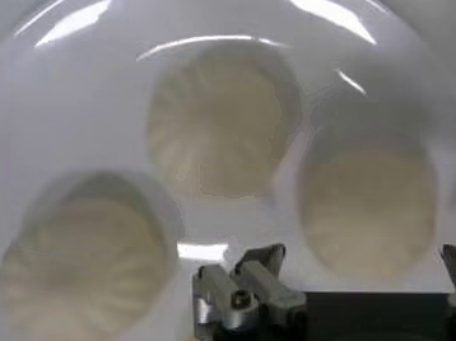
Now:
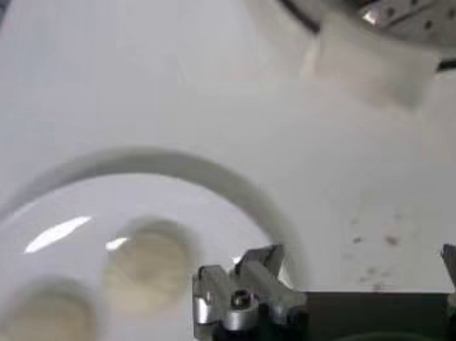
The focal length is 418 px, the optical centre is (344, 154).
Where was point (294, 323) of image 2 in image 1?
on the gripper
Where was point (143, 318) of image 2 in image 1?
[218, 220]
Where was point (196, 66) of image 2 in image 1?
out of view
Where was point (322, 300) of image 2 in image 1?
on the gripper
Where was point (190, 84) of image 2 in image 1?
out of view
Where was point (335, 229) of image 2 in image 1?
out of view
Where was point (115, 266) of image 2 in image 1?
[151, 144]
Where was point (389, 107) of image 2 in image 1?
out of view
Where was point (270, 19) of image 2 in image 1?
out of view
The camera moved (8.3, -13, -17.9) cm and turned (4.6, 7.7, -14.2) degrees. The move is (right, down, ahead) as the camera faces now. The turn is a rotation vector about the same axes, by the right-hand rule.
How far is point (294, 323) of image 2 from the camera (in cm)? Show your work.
Match in image 1: it moves with the camera, so can't triangulate
Estimated depth ≈ 15.0 cm
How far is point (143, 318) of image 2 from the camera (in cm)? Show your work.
Match in image 1: (218, 220)
Lens distortion: small
Corrected for the turn = (218, 220) rotated by (-4.6, -7.7, 14.2) degrees = (134, 217)
Parallax in y = 217 − 318 = -101 px
Pixels from centre = 217 − 154 = 63 px
Depth = (focal length × move down − pixels from centre × move ahead) ÷ parallax = (418 × (-13) − 63 × (-17.9)) ÷ (-101) = (-5434 − (-1127.7)) ÷ (-101) = -4306.3 ÷ (-101) = 42.6 cm
